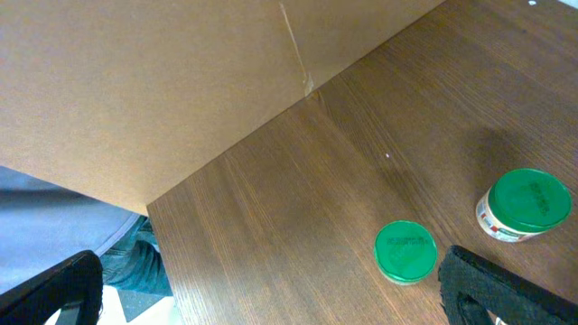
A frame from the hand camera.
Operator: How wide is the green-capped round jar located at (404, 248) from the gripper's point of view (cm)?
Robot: 6.5cm
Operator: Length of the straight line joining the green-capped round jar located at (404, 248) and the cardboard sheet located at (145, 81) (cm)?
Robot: 37.3cm
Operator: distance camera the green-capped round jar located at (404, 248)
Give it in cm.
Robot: 32.4cm
